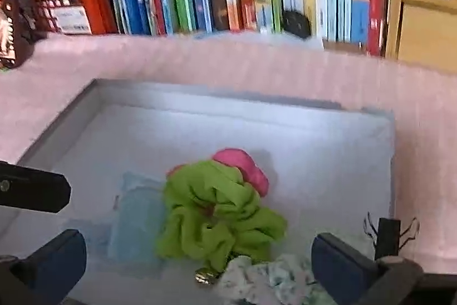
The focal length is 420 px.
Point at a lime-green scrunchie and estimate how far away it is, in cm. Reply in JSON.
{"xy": [217, 219], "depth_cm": 26.0}
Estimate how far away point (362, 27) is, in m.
0.473
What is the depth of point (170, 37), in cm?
54.6
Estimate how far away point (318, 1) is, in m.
0.481
